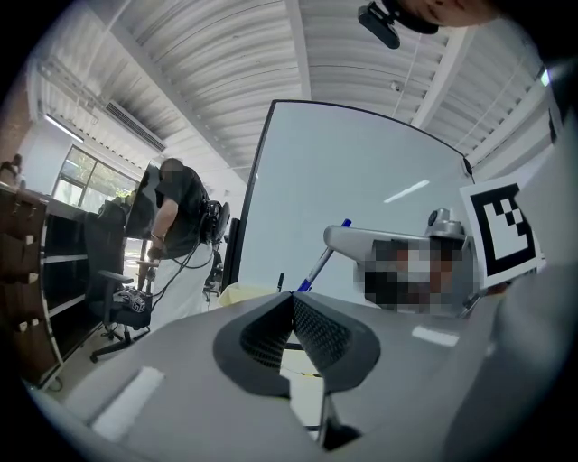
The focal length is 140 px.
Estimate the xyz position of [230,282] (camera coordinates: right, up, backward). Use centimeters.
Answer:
(-15.5, -14.0, -32.7)

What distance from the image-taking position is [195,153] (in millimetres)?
2296

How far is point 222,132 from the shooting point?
6.044 feet

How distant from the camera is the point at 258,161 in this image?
400mm

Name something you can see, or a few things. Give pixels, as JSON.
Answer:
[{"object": "marker", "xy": [321, 261]}]

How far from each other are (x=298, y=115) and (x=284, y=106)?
0.310ft

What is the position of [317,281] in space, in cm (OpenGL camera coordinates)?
(6.7, -12.7, -32.0)

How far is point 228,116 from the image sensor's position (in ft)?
5.10

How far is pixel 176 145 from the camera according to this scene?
2.01 m

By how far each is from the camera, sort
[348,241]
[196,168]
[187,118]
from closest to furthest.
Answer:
1. [348,241]
2. [187,118]
3. [196,168]

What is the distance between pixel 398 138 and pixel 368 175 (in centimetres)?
28.7

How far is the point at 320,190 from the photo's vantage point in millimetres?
370

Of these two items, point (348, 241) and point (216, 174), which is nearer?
point (348, 241)

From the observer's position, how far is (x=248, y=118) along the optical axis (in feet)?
5.26

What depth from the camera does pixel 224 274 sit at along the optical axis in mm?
328

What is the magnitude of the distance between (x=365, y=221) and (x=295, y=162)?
26.7 centimetres

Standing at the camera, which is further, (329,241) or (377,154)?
(377,154)

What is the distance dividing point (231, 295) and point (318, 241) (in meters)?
0.24
